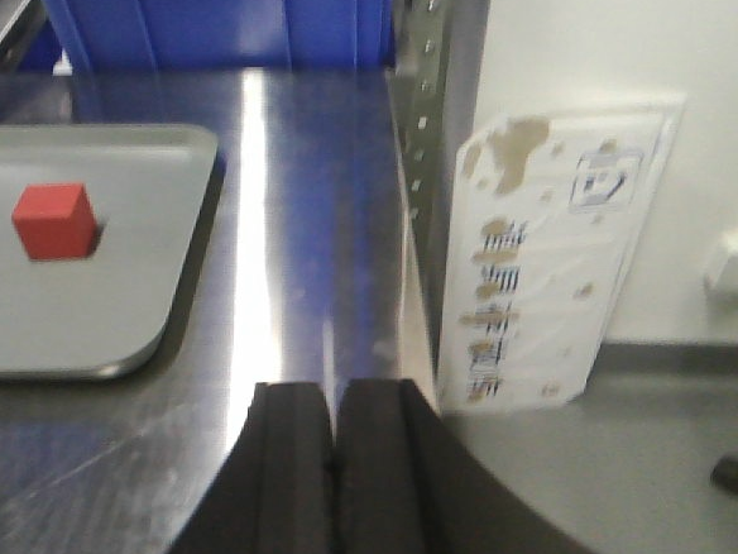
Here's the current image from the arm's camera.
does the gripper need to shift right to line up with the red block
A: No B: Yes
A: No
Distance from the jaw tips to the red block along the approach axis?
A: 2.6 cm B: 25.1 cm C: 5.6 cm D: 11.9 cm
B: 25.1 cm
